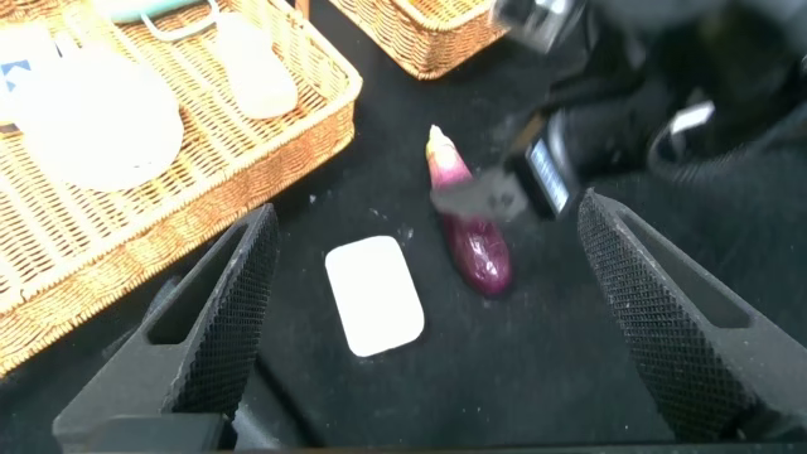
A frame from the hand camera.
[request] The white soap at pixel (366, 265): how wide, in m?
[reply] It measures about 0.058 m.
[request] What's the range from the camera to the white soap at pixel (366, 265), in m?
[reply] It's roughly 0.317 m from the lens.
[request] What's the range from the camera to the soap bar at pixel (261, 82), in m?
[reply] It's roughly 0.357 m from the lens.
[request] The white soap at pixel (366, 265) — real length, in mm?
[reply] 84 mm end to end.
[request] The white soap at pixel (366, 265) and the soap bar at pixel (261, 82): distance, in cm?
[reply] They're about 18.8 cm apart.
